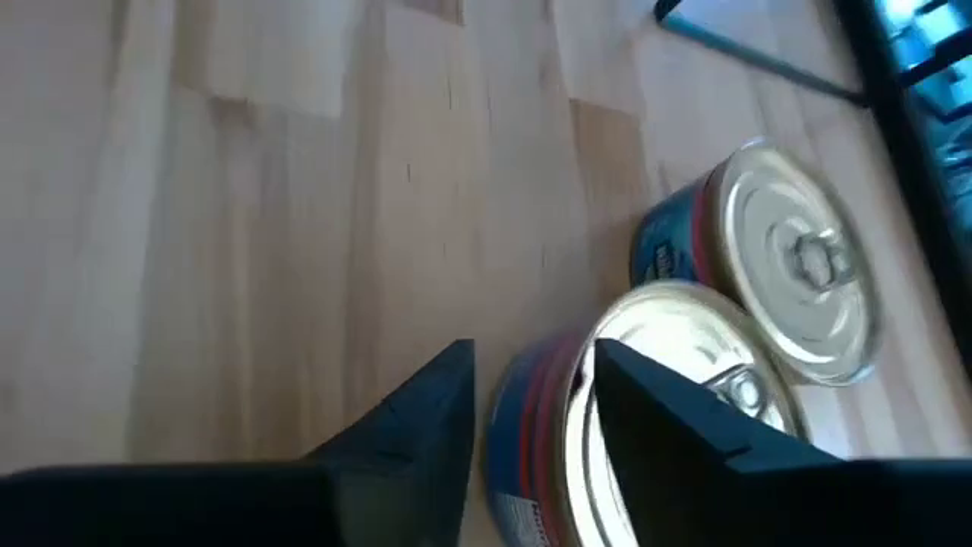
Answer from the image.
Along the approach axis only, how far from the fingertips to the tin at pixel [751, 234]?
About 5.5 cm

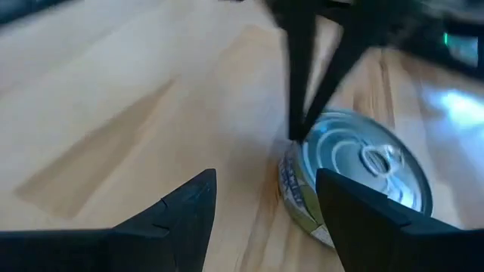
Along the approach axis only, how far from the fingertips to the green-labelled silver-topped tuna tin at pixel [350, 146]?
About 4.5 cm

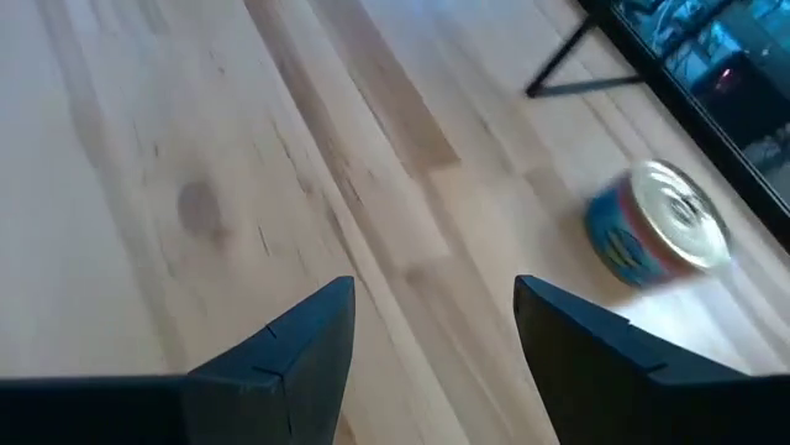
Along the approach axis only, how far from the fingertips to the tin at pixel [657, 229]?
About 12.2 cm

